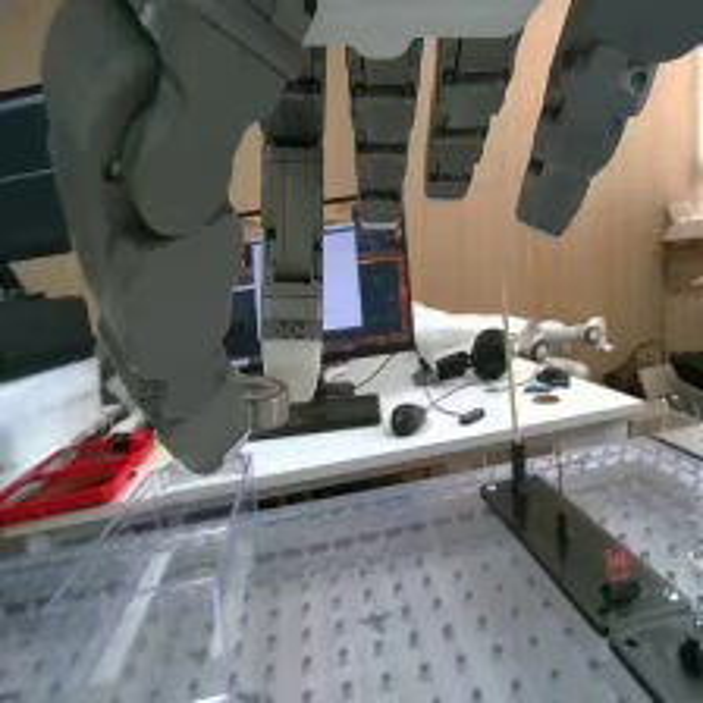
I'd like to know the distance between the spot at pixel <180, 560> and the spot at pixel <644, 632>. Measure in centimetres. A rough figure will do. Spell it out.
Thirty-nine centimetres
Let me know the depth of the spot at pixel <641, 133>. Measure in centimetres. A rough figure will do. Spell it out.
Two hundred eighty-six centimetres
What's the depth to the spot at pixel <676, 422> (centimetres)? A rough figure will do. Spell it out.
Two hundred six centimetres
